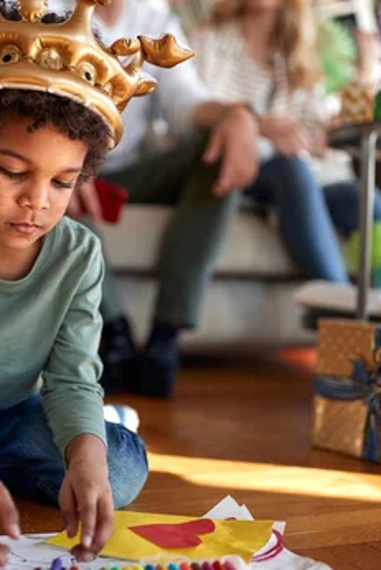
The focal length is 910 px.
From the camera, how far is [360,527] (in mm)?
1030

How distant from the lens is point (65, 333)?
102 centimetres

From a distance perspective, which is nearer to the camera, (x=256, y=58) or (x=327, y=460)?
(x=327, y=460)

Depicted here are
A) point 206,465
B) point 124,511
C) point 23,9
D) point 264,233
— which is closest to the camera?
point 23,9

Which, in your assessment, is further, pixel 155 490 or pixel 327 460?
pixel 327 460

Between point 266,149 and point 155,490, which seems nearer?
point 155,490

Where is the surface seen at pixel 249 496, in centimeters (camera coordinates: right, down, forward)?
(7, 27, 114)

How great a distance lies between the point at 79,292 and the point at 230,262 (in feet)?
3.97

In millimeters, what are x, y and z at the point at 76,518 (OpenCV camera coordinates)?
(-96, 197, 762)

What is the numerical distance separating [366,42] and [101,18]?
43.4 inches

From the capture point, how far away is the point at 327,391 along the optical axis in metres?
1.46

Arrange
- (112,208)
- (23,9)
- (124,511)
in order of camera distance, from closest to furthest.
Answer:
(23,9)
(124,511)
(112,208)

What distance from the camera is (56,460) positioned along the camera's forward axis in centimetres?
105

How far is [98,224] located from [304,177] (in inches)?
19.9

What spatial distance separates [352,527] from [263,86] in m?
1.65

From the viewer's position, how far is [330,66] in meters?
3.03

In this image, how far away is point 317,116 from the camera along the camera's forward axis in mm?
2418

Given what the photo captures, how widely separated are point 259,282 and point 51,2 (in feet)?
2.76

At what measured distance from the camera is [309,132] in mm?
2328

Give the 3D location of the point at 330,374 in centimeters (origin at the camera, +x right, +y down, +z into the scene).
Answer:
(22, 14, 146)

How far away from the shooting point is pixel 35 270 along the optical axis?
3.26 ft

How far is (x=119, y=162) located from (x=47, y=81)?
56.0 inches

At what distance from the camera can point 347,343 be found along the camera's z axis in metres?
1.44
